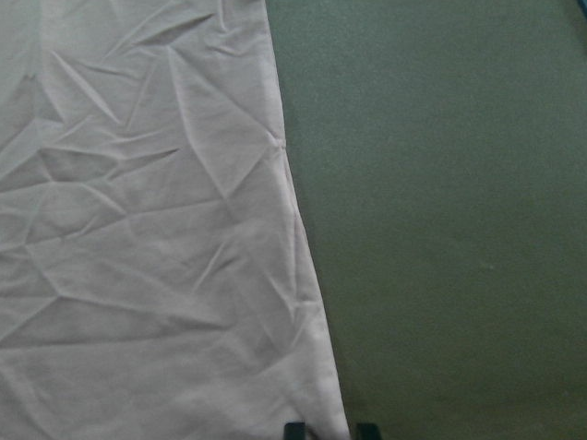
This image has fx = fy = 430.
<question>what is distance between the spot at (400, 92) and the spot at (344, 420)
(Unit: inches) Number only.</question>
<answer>5.6</answer>
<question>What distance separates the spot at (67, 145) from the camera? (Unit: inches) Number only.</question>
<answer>7.5</answer>
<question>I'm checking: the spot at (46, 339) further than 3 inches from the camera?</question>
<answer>Yes</answer>
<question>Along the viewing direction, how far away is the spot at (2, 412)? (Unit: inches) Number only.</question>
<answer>6.3</answer>
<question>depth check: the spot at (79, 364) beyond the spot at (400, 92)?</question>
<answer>No</answer>
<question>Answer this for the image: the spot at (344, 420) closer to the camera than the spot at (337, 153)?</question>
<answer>Yes</answer>
